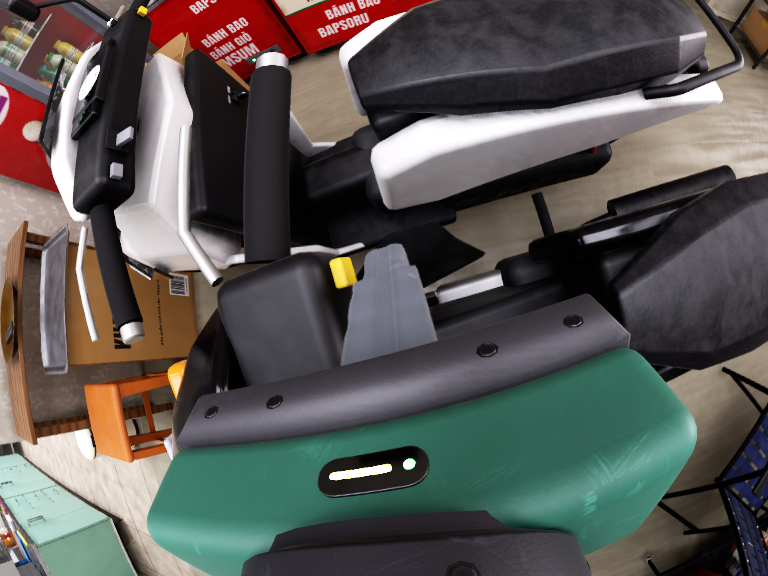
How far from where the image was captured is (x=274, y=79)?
20.7 centimetres

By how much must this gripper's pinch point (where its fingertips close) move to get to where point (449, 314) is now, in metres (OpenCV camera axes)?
(0.120, 0.062, 0.428)

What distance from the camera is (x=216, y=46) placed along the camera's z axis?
1.152m

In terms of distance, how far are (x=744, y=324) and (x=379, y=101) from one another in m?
0.710

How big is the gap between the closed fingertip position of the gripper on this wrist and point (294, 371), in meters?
0.084

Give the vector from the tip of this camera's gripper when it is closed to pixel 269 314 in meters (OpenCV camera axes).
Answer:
(-0.072, 0.028, 0.005)

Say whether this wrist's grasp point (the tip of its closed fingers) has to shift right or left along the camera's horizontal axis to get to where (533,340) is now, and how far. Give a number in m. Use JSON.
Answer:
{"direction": "right", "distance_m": 0.028}

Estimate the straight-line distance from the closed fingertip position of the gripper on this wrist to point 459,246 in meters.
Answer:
0.688

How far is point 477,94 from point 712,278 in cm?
44.9

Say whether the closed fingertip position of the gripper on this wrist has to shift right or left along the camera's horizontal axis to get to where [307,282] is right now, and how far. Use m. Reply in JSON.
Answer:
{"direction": "left", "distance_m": 0.047}

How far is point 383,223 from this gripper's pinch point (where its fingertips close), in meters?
0.815

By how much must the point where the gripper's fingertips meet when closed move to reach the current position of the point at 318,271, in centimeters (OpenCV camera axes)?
(-4.1, 0.3, 0.4)

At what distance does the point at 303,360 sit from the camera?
0.616 ft

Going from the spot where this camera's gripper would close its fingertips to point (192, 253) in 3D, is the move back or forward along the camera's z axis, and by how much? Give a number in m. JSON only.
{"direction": "forward", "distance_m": 0.048}

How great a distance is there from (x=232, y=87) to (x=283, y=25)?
1003mm

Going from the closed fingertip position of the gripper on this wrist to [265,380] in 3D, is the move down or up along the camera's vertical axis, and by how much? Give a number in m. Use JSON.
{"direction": "down", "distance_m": 0.070}

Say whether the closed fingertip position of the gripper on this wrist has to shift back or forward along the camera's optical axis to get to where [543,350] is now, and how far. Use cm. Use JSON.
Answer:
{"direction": "back", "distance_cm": 12.5}

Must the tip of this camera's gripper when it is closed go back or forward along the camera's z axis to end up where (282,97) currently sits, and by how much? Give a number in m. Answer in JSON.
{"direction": "forward", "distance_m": 0.028}

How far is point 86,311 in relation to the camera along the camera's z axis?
0.991 ft

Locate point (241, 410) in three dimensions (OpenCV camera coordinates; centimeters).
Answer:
(-3.5, 3.0, 7.3)
